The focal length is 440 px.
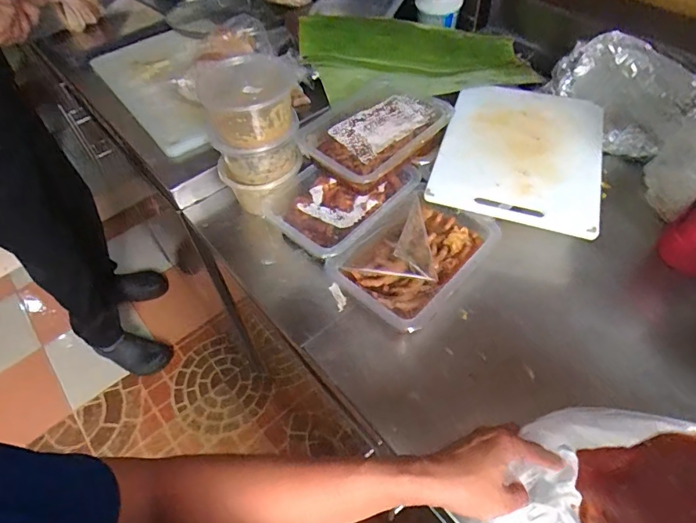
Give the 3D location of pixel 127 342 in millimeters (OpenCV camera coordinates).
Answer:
(-672, 246, 1338)

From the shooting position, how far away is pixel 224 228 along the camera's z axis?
2.023 ft

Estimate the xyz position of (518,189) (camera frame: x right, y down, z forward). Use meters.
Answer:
(0.224, -0.095, 0.578)

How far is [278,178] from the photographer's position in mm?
598

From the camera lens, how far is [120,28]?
962 millimetres

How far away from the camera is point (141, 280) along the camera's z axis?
1.514 meters

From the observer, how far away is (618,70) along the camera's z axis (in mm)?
683

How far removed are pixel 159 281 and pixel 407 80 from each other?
117.8 centimetres

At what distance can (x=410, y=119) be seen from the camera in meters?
0.602

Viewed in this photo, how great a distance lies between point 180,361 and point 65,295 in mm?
379

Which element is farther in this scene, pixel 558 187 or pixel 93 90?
pixel 93 90

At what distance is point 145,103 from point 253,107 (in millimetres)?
367

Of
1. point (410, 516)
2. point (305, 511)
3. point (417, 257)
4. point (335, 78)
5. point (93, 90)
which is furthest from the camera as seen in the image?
point (410, 516)

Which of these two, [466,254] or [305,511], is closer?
[305,511]

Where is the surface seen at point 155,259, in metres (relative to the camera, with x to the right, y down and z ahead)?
(-0.674, -0.007, 1.539)

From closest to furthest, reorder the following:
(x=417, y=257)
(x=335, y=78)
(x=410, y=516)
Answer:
1. (x=417, y=257)
2. (x=335, y=78)
3. (x=410, y=516)

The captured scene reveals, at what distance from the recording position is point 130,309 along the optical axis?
1437 millimetres

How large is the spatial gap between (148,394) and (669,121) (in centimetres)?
139.0

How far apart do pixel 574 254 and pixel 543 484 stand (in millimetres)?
314

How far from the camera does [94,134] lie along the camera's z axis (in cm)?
99.3

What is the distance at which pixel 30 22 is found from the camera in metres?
0.774

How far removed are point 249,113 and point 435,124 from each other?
0.250 metres

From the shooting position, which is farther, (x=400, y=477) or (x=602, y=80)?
(x=602, y=80)
